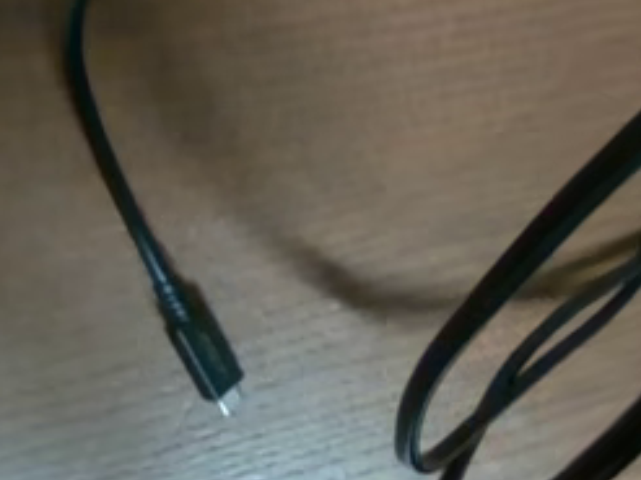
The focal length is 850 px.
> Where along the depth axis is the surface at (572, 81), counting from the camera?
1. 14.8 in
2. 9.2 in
2. 9.2 in
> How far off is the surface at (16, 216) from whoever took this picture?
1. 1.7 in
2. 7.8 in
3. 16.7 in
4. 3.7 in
2. 7.8 in
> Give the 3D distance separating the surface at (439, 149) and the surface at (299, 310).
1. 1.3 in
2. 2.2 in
2. 2.2 in
